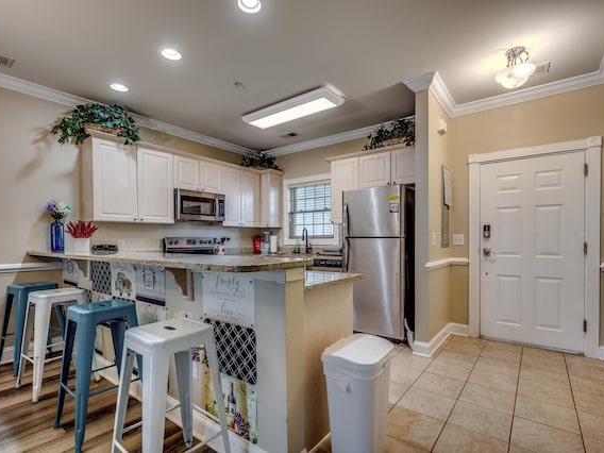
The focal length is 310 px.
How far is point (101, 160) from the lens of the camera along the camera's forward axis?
336cm

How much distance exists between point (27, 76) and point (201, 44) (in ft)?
6.08

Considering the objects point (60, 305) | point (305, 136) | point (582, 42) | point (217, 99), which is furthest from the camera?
point (305, 136)

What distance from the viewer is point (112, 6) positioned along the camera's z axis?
81.6 inches

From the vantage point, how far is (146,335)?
1.45 meters

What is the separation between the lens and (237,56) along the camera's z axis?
8.64ft

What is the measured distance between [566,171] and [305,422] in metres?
3.38

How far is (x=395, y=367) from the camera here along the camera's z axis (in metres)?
2.75

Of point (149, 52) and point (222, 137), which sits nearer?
point (149, 52)

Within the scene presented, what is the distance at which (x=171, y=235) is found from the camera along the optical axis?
14.1 feet

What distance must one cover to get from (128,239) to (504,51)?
14.2 feet

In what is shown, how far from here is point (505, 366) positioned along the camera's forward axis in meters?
2.71

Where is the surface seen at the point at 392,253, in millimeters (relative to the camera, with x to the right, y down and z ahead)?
(987, 293, 3299)

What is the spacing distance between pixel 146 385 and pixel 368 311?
8.34 ft

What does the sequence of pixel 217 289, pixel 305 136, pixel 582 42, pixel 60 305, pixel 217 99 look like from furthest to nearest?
pixel 305 136, pixel 217 99, pixel 60 305, pixel 582 42, pixel 217 289

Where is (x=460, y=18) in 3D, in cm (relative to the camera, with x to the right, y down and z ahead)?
(112, -146, 213)

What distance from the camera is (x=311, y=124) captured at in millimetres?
4213

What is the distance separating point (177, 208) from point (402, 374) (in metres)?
3.21

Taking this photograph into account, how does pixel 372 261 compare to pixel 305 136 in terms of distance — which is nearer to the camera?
pixel 372 261

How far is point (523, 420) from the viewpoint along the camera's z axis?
6.31 ft

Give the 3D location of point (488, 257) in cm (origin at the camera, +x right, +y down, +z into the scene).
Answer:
(212, 36, 342)

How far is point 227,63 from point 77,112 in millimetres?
1850
